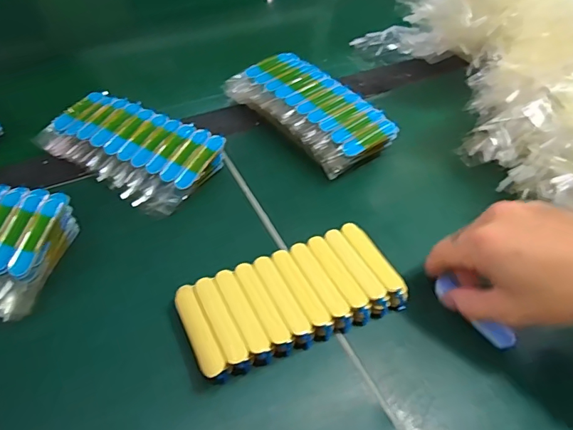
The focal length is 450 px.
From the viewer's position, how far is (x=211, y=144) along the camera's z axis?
392 mm

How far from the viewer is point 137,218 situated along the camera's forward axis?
1.182 ft

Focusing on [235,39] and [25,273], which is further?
[235,39]

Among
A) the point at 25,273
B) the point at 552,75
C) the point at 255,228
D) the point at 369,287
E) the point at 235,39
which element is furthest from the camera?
the point at 235,39

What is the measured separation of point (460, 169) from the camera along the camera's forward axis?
45.5 cm

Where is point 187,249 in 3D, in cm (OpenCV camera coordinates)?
(-8.0, 2.7, 35.5)

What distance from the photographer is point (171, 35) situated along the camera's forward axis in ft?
6.02

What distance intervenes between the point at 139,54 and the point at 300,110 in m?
1.66

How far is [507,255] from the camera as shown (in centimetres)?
29.1

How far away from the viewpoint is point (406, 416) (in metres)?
0.30

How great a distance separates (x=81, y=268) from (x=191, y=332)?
0.12 m

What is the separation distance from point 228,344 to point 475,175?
0.29m

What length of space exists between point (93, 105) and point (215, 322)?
0.26m

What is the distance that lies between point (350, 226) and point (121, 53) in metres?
1.75

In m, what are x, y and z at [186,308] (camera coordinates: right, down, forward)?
(-0.069, 0.063, 0.303)

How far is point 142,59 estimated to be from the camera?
184.6 centimetres

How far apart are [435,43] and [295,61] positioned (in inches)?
6.97

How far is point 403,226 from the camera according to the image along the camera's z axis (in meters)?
0.41

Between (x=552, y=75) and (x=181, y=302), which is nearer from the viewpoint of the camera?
(x=181, y=302)

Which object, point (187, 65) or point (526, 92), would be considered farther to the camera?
point (187, 65)

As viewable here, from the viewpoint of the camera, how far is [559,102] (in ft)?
1.28

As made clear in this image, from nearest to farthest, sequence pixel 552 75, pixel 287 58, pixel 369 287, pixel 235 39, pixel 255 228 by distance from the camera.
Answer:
pixel 369 287, pixel 255 228, pixel 552 75, pixel 287 58, pixel 235 39

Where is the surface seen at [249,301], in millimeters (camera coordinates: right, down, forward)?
(-26, 58, 309)
